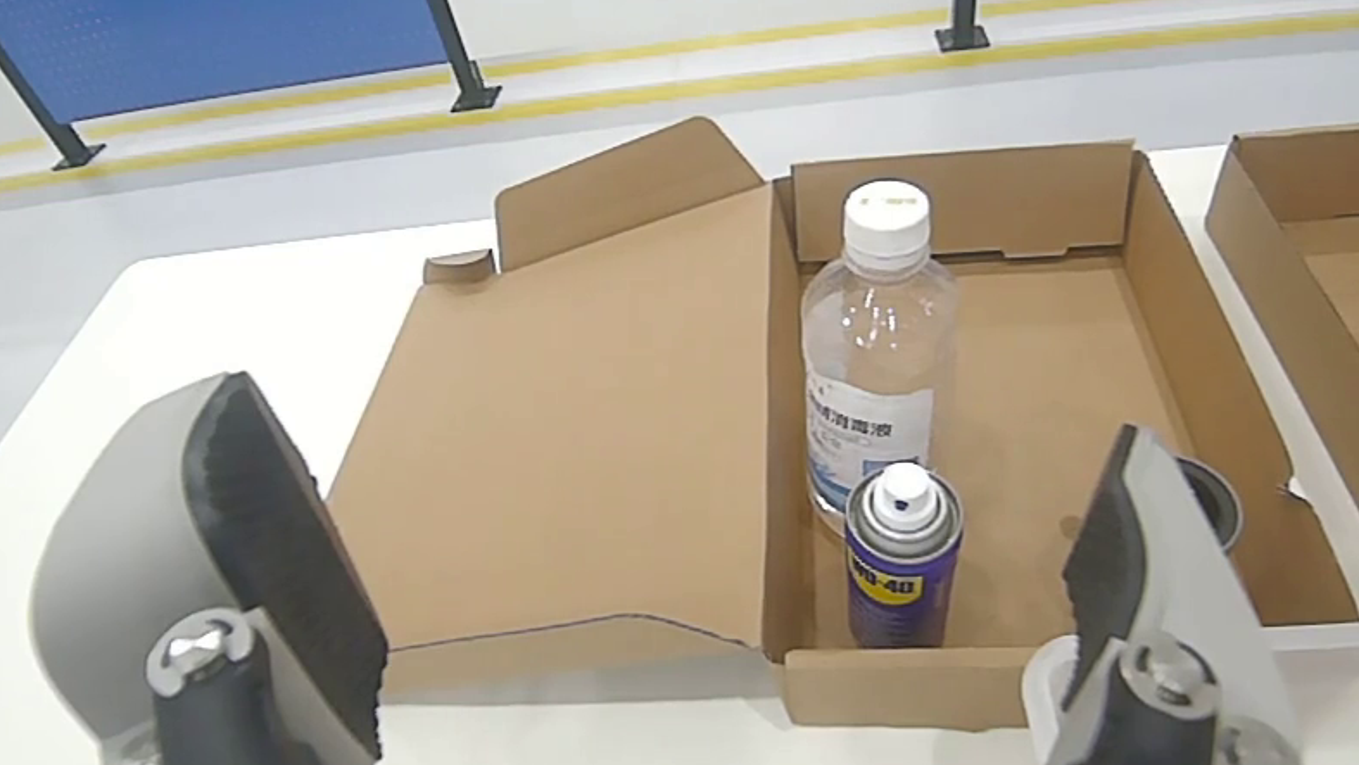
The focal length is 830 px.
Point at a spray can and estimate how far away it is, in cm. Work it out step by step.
Location: (905, 553)
Edge pixels: (847, 556), (957, 556)
Span in the image = 957 - 847 = 110 px
True span ~ 4.0 cm
Depth = focal length * true span / span in the image = 830 * 4.0 / 110 = 30.2 cm
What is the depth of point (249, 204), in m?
2.309
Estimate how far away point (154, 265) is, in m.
0.683
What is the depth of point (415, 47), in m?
2.500
